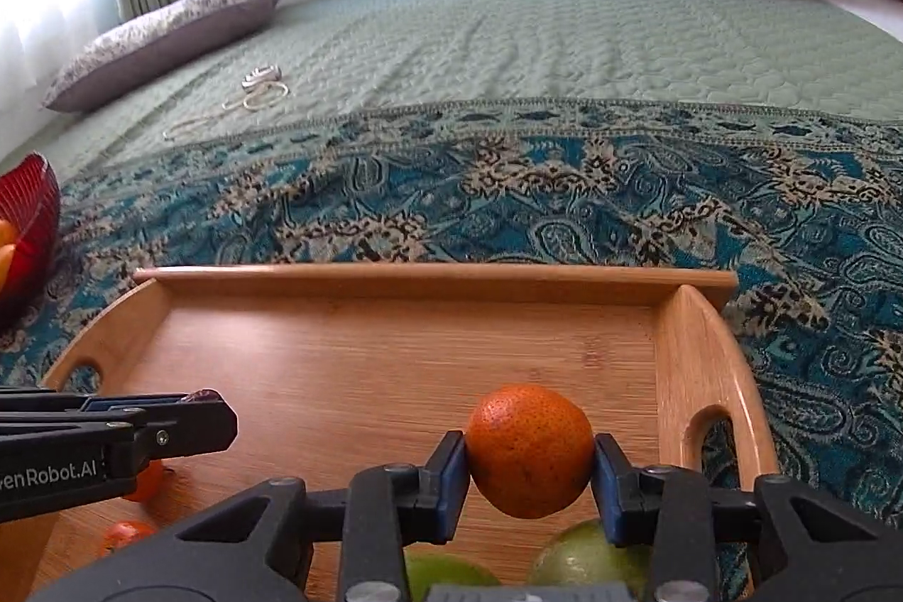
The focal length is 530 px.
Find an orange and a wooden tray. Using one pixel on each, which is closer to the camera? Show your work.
Orange: pixel (529, 444), depth ≈ 12.6 cm
Wooden tray: pixel (344, 367), depth ≈ 24.7 cm
Compare the depths: 12.6 < 24.7
Answer: orange
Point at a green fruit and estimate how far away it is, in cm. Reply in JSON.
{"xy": [581, 556], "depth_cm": 12.2}
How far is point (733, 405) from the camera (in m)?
0.183
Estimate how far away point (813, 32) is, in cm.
66.9
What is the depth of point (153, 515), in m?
0.189
